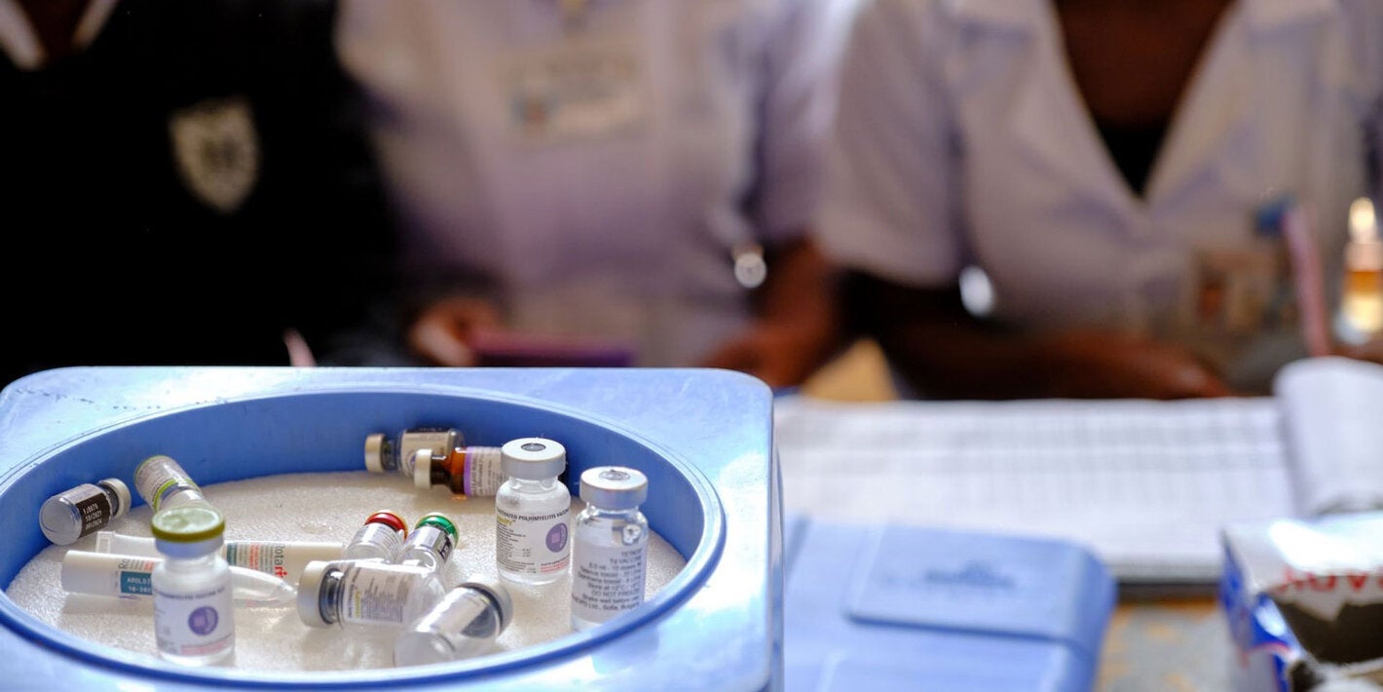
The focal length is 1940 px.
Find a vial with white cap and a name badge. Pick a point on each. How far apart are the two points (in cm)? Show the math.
Vial with white cap: at (609, 546), depth ≈ 52.1 cm
Name badge: at (576, 91), depth ≈ 107.6 cm
Difference in the image plane ≈ 20.0 cm
Depth difference = 107.6 - 52.1 = 55.5 cm
Total distance = sqrt(difference in the image plane^2 + depth difference^2) = sqrt(20.0^2 + 55.5^2) = 59.0 cm
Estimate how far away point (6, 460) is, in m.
0.556
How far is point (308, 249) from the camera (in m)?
0.956
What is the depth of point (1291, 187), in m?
1.053
